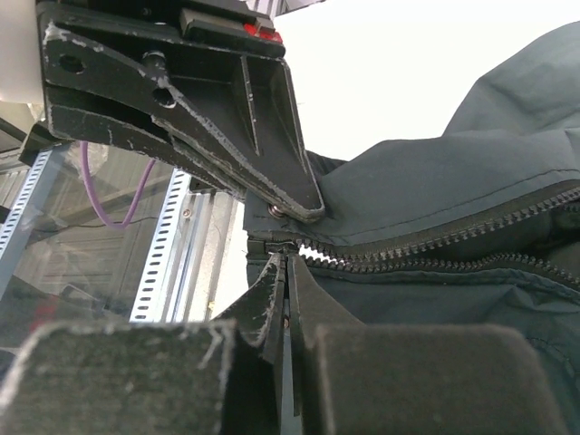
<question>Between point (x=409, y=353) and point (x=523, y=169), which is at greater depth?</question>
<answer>point (x=523, y=169)</answer>
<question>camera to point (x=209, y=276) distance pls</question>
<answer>407 mm</answer>
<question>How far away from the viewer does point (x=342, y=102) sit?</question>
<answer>440 mm</answer>
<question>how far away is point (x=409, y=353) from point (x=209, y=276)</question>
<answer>393 mm</answer>
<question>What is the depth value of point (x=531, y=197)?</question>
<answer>163 mm</answer>
